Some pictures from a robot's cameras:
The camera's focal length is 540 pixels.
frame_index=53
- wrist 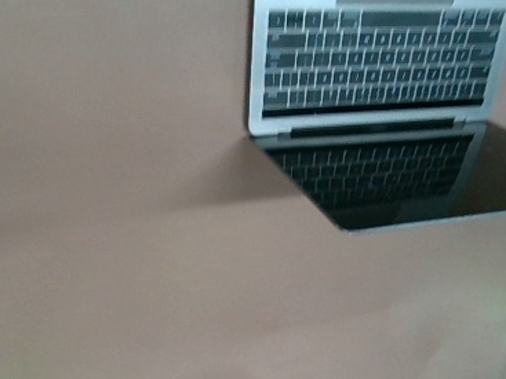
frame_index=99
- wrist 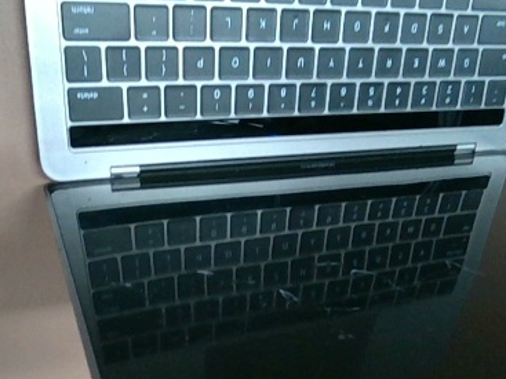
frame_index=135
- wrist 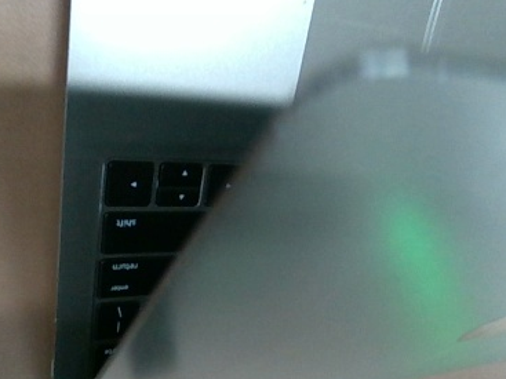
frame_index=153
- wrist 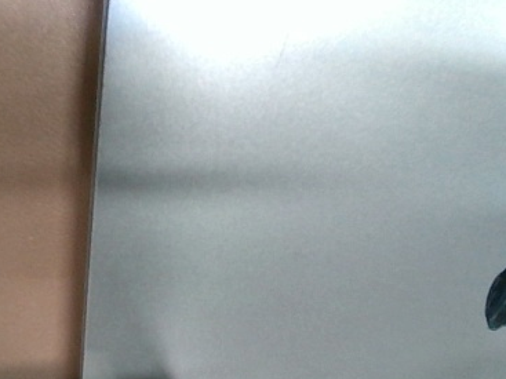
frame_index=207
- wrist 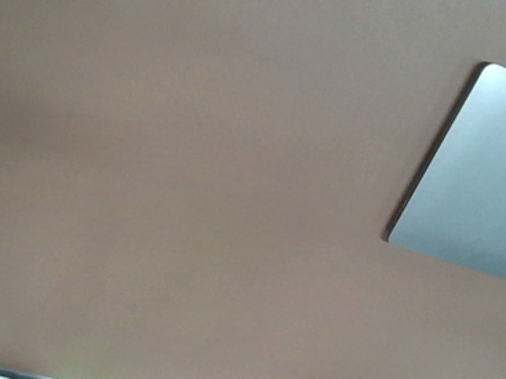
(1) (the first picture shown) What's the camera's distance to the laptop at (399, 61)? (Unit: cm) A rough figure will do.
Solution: 60 cm
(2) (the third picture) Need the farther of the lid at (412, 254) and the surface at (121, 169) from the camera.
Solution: the lid at (412, 254)
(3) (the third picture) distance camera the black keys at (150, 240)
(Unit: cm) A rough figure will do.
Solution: 20 cm
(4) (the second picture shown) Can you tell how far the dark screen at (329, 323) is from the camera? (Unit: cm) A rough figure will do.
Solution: 15 cm
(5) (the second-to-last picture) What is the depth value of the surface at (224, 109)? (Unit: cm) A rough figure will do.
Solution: 14 cm
